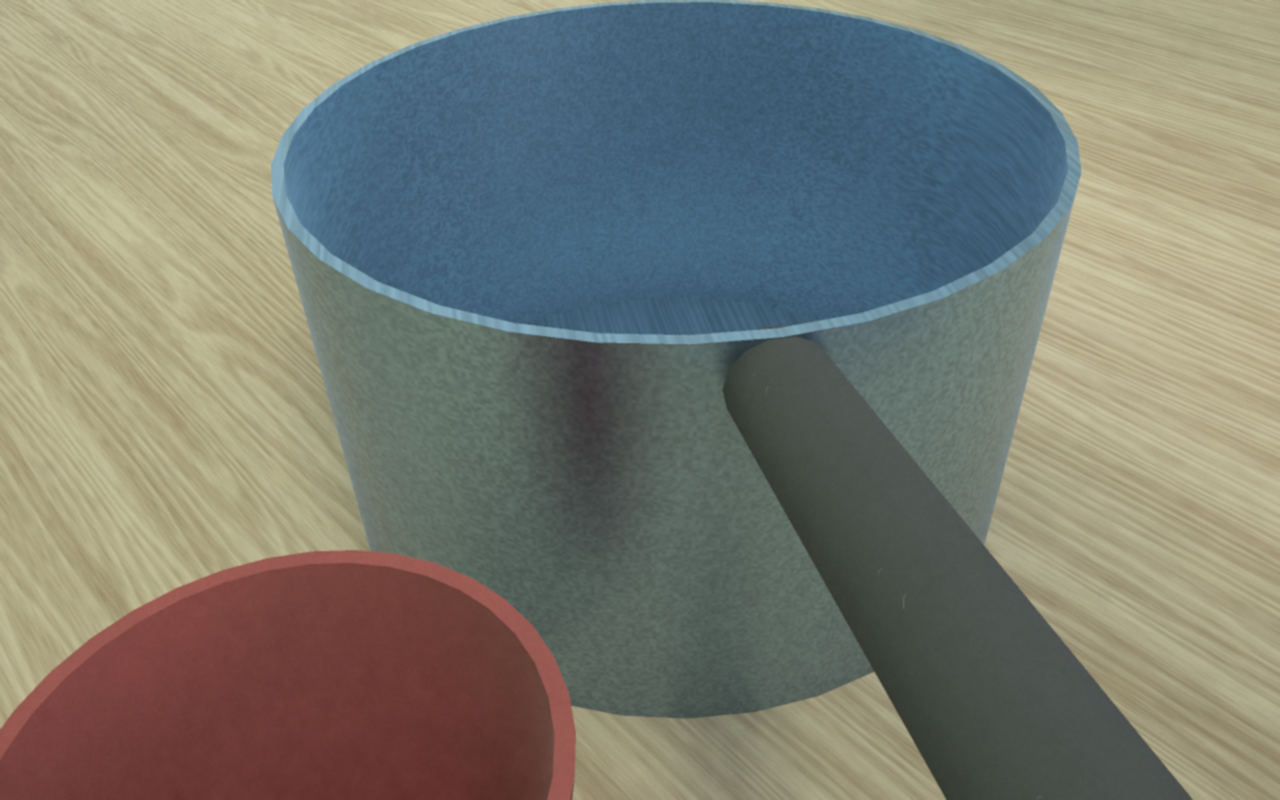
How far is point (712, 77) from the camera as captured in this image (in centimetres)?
37.9

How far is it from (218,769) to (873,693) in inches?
6.31

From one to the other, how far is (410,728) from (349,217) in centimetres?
17.3

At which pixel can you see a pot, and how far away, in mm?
[638,435], 224 mm

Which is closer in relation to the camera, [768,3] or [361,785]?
[361,785]

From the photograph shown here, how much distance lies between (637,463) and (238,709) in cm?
8.7

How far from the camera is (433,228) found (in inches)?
14.53

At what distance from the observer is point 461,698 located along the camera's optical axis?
0.19m

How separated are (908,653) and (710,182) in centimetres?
28.6

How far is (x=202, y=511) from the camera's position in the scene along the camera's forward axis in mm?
347

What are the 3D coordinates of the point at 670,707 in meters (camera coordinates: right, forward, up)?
(0.008, 0.278, -0.076)

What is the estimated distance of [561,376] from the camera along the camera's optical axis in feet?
0.71

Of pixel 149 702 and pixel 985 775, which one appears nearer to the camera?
pixel 985 775

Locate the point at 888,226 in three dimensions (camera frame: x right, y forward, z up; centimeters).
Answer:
(8.3, 37.5, 5.8)

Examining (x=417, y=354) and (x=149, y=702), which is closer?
(x=149, y=702)

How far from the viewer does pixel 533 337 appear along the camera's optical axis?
0.700ft

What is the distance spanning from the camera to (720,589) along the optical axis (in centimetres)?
25.2

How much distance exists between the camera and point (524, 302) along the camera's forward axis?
16.24 inches
